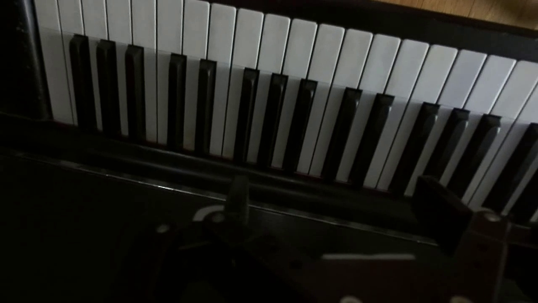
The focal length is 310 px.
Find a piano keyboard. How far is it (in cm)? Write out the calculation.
Position in the image: (248, 50)
Endpoints: (274, 168), (303, 19)
Span in pixels = √((303 − 274)² + (168 − 19)²) = 152 px
True span ≈ 14.3 cm
Distance = focal length × true span ÷ span in pixels = 310 × 14.3 ÷ 152 = 29.2 cm
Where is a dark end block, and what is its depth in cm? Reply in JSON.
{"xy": [21, 63], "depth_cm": 30.0}
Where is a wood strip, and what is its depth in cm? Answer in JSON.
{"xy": [126, 157], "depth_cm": 30.8}
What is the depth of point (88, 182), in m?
0.302
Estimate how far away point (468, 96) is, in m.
0.269
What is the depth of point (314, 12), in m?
0.273
